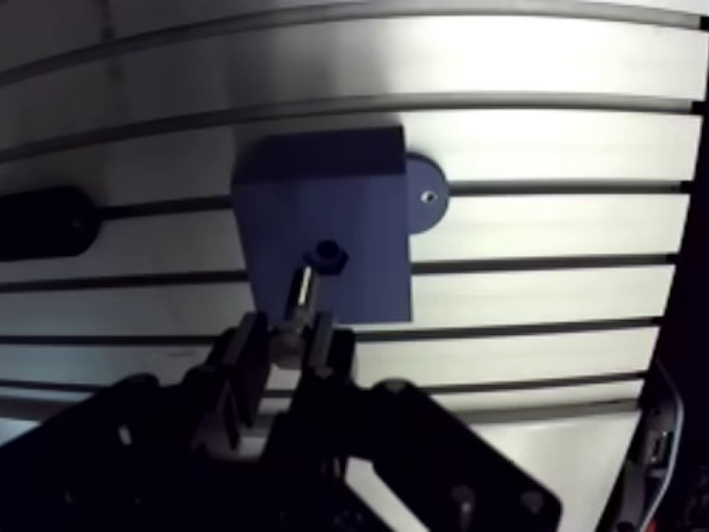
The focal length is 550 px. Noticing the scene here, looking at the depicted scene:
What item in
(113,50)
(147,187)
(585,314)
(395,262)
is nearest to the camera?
(395,262)

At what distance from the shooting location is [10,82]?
0.273m

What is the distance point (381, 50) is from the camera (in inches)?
10.12

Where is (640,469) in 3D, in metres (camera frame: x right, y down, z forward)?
(0.244, 0.174, 0.395)

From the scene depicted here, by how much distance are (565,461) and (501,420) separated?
3.00 inches

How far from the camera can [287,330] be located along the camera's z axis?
0.176 metres

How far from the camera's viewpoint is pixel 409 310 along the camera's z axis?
251mm

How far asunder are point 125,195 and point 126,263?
0.049m

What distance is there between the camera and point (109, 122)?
28.3cm

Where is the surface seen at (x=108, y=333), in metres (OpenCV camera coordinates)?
(-0.180, 0.048, 0.366)

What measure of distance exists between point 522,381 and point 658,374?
0.125 meters

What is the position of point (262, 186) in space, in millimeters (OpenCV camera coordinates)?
(-39, -34, 225)

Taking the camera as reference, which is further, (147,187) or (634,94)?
(147,187)

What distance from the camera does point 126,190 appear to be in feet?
1.005

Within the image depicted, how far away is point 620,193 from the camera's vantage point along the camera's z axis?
286 mm

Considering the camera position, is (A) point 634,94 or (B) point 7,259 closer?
(A) point 634,94

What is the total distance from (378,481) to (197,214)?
0.823 feet

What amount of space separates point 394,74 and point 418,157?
0.047 meters

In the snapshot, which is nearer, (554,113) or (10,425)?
(554,113)

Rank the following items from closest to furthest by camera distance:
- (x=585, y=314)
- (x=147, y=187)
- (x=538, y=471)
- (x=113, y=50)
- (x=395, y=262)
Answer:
(x=395, y=262) → (x=113, y=50) → (x=147, y=187) → (x=585, y=314) → (x=538, y=471)

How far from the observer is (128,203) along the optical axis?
1.022 ft

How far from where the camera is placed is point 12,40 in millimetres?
257

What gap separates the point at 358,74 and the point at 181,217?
0.135 metres
